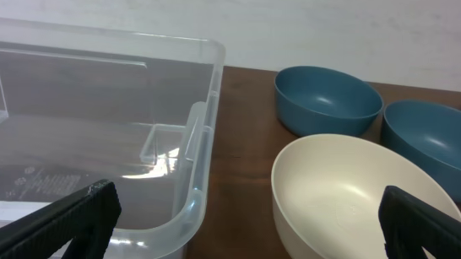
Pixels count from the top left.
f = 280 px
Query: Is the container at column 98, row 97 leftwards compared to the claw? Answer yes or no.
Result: Yes.
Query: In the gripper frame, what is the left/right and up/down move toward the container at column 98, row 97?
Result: 20.5 cm to the left; 7.5 cm down.
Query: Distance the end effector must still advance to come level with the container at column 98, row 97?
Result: 27.6 cm.
